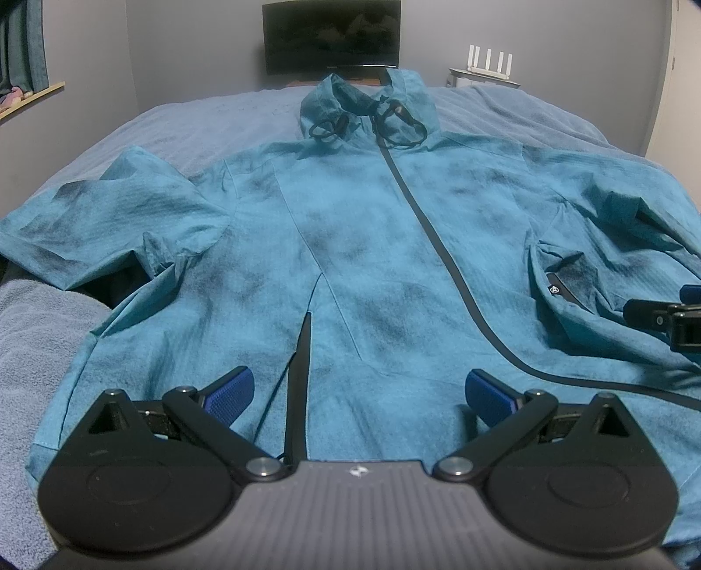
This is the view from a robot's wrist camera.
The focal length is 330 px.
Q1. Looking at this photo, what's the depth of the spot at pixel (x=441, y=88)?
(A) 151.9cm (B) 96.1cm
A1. B

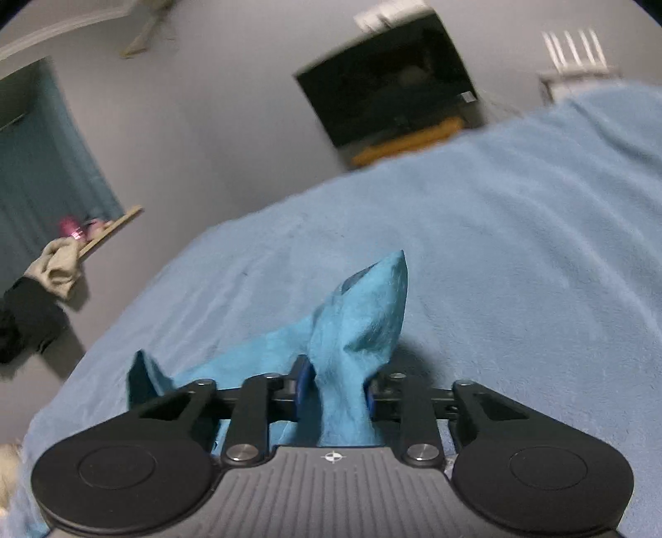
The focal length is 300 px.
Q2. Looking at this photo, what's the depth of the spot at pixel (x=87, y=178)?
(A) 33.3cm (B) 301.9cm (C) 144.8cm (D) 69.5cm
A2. C

